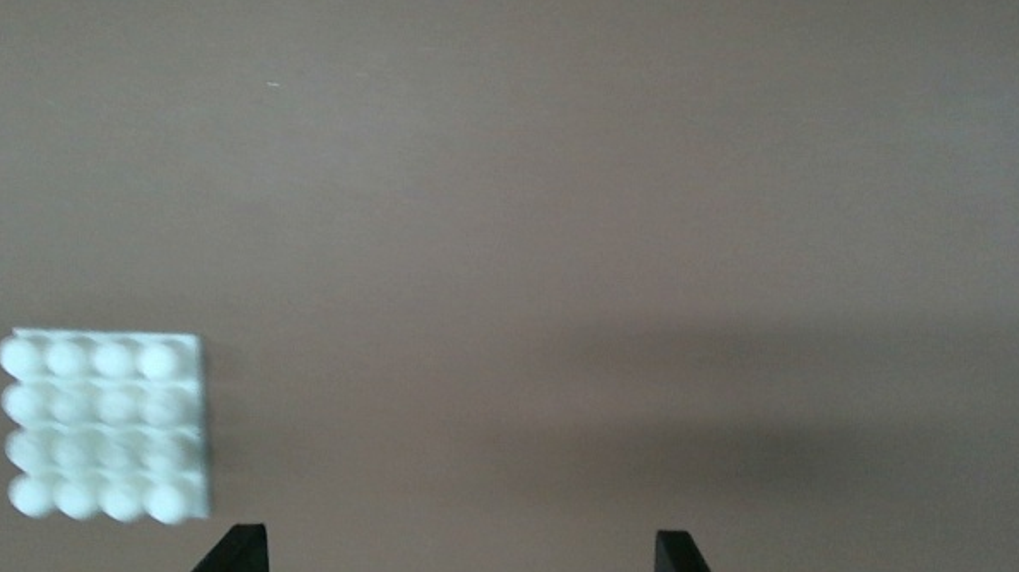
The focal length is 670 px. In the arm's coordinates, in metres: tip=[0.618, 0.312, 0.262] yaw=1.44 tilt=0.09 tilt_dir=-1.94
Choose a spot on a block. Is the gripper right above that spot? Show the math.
Block: at (105, 406)
Where the gripper would land: (526, 356)
Gap right in the picture ≈ -0.276 m
Gap up in the picture ≈ -0.031 m
Picture right, in the arm's axes = (cos(yaw), sin(yaw)) = (cos(1.44), sin(1.44)) = (0.130, 0.991)
Picture up, in the arm's axes = (-sin(yaw), cos(yaw)) = (-0.991, 0.130)
Move = gap right × picture right + gap up × picture up = -0.276 × (0.130, 0.991) + (-0.031) × (-0.991, 0.130) = (-0.005, -0.278) m
New position = tip + move = (0.618, 0.312) + (-0.005, -0.278) = (0.613, 0.034) m
Length of the move = √((-0.005)² + (-0.278)²) = 0.278 m
Lined up (within 0.02 m)? 0.278 ≥ 0.02, so no
